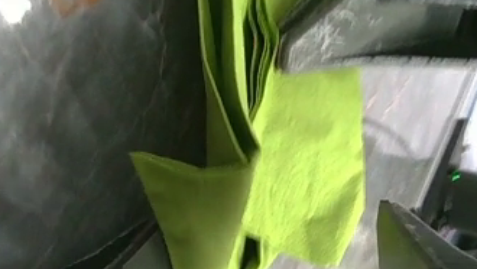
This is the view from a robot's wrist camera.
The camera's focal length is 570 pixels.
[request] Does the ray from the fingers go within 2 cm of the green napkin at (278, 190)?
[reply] No
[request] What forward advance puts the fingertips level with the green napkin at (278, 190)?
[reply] The green napkin at (278, 190): 1.2 in.
